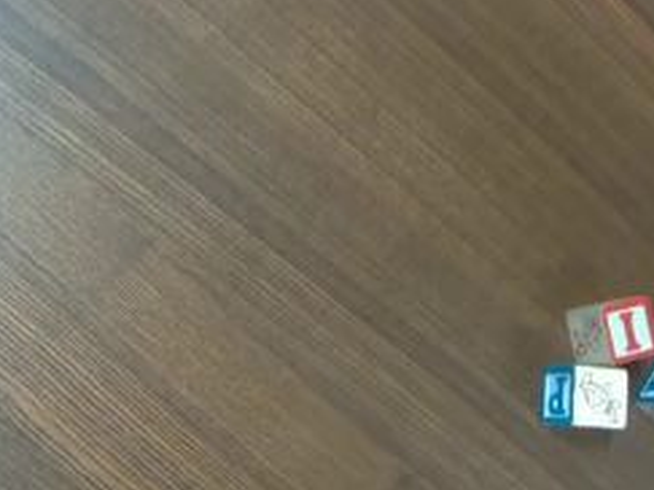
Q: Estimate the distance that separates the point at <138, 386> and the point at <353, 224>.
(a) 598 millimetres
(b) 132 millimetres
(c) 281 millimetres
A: (b) 132 millimetres
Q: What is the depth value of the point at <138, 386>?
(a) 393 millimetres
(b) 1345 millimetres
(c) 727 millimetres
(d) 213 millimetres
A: (a) 393 millimetres
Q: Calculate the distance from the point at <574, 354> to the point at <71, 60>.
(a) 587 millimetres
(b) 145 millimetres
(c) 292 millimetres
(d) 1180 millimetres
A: (c) 292 millimetres
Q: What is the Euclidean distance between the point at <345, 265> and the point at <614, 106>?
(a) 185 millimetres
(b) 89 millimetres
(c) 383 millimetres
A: (a) 185 millimetres
